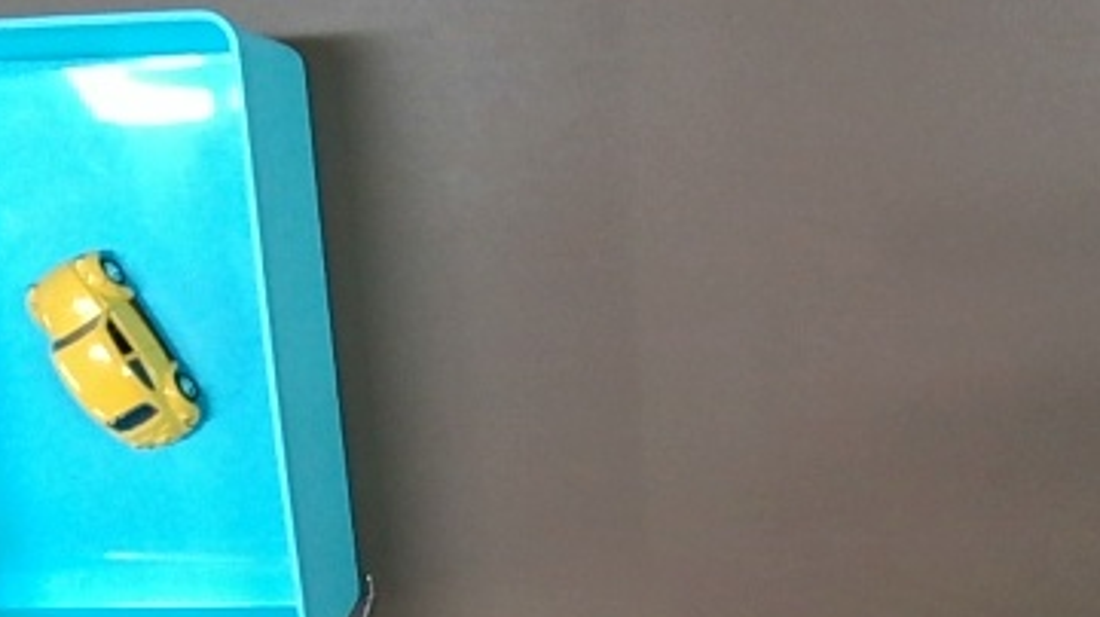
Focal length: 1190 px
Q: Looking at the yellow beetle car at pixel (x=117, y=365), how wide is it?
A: Just about 5.0 centimetres.
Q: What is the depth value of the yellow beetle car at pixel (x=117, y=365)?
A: 59.6 centimetres from the camera.
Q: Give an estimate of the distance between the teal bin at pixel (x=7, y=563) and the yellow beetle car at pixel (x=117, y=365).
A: Looks like 16.0 centimetres.
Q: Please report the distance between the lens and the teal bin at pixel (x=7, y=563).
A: Roughly 66.2 centimetres.
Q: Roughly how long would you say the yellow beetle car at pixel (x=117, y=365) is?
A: 10.4 centimetres or so.
